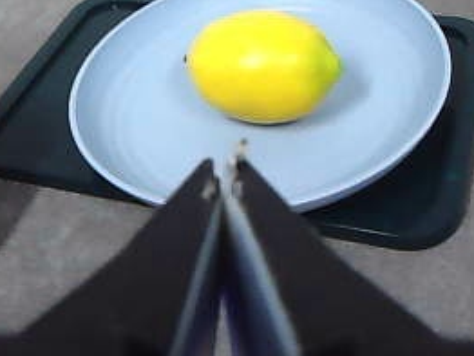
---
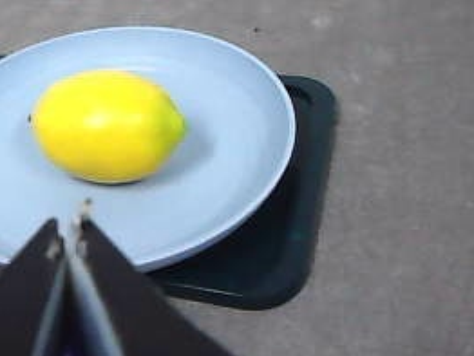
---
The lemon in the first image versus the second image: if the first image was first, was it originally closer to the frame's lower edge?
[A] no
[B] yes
A
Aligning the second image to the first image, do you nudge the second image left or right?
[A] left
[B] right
B
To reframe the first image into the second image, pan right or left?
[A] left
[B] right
B
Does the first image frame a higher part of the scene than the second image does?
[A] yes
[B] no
B
